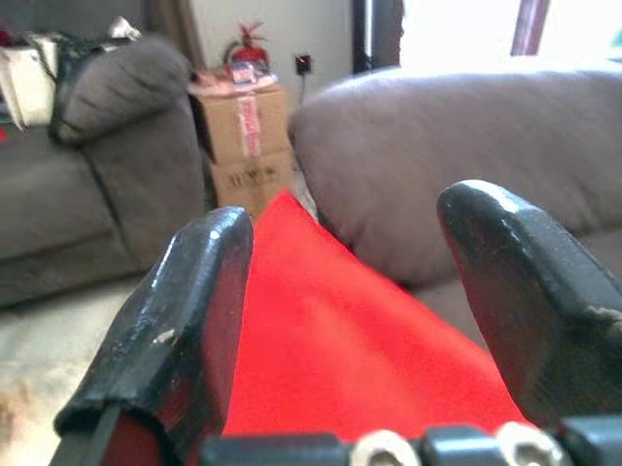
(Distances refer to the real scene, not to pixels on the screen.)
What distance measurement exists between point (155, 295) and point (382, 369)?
203 mm

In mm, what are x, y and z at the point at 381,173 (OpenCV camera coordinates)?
(66, -51, 367)

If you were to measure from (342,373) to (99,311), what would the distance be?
0.942 metres

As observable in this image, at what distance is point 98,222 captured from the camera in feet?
2.892

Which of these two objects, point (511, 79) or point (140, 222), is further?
point (140, 222)

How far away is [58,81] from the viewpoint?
86.5 centimetres

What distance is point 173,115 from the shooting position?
844 millimetres

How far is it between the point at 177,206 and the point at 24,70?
1.401ft

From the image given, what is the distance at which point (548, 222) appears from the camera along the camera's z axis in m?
0.071

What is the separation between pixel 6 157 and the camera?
80.9cm

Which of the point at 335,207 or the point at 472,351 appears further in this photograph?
the point at 335,207

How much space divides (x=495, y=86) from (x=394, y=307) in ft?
1.007

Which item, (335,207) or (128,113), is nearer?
(335,207)

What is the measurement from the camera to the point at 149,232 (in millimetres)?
937

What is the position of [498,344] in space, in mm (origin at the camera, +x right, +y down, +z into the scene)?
(38, 23, 78)

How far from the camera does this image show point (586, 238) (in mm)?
397

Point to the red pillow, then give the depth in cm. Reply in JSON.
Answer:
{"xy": [340, 340], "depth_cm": 26.4}

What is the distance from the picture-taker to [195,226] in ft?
0.250
